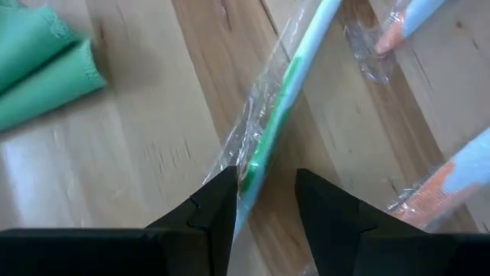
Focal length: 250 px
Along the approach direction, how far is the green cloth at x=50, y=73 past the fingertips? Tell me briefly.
Roughly 2.1 centimetres ahead of the tips.

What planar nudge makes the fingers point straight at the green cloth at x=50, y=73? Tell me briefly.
Roughly 10.2 centimetres left and 4.5 centimetres up.

